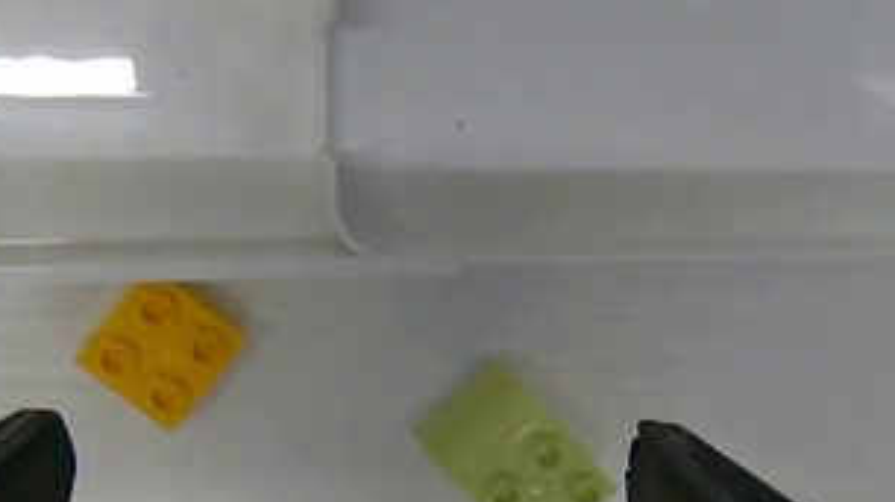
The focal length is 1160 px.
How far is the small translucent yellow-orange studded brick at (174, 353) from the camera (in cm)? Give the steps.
Real size ≈ 3.3 cm
Endpoints: (115, 306), (216, 386)
Size in the image = sqrt((216 - 115)^2 + (386 - 306)^2) = 129 px
Distance = focal length * real size / size in the image = 1160 * 3.3 / 129 = 29.7 cm
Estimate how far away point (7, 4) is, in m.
0.286
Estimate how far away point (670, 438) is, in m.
0.133
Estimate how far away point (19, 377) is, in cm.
30.7
